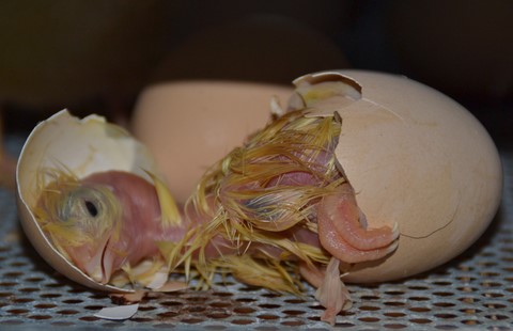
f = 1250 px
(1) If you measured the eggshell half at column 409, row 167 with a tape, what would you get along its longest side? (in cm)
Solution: 4.2 centimeters
